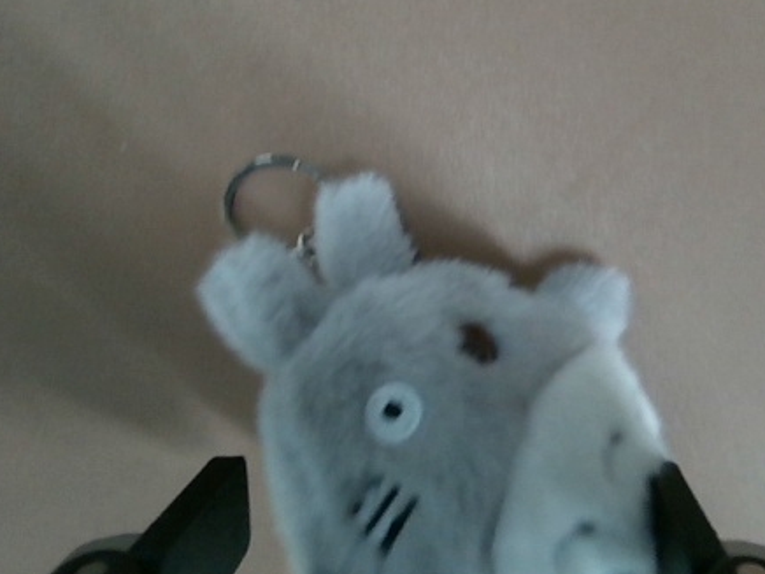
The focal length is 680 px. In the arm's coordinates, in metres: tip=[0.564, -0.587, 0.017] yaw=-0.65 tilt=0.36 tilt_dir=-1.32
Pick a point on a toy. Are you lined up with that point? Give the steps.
Toy: at (446, 464)
Spot straight below the gripper: (443, 499)
Gap right in the picture ≈ -0.004 m
Gap up in the picture ≈ 0.028 m
Picture right, in the arm's axes = (cos(yaw), sin(yaw)) = (cos(-0.65), sin(-0.65)) = (0.796, -0.605)
Picture up, in the arm's axes = (-sin(yaw), cos(yaw)) = (0.605, 0.796)
Move = gap right × picture right + gap up × picture up = -0.004 × (0.796, -0.605) + 0.028 × (0.605, 0.796) = (0.014, 0.025) m
New position = tip + move = (0.564, -0.587) + (0.014, 0.025) = (0.578, -0.562) m
Distance to move = √(0.014² + 0.025²) = 0.029 m
Lined up (within 0.02 m)? 0.029 ≥ 0.02, so no
